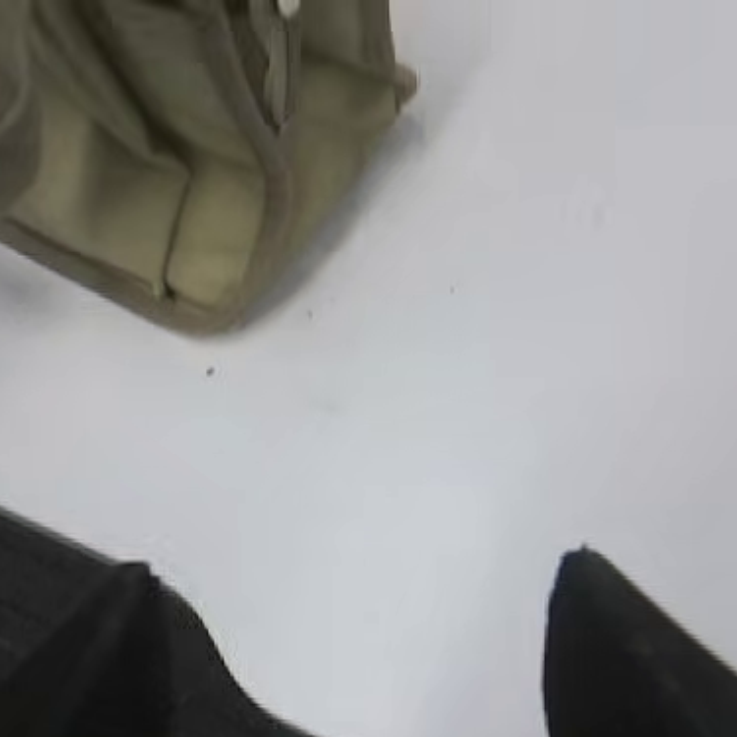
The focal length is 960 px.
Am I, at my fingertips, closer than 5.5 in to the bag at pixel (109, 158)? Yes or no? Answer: No.
